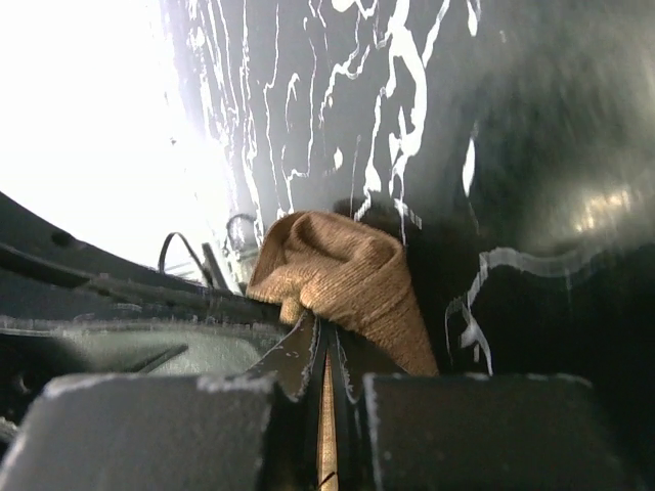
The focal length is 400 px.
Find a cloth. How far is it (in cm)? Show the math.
Pixel: (323, 263)
Endpoints: (343, 325), (380, 231)
Size in the image = sqrt((380 - 343)^2 + (325 - 231)^2) = 101 px
True size: about 2.9 cm
Depth = focal length * true size / size in the image = 400 * 2.9 / 101 = 11.5 cm
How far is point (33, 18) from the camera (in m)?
0.435
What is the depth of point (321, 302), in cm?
10.8
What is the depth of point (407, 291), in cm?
10.9
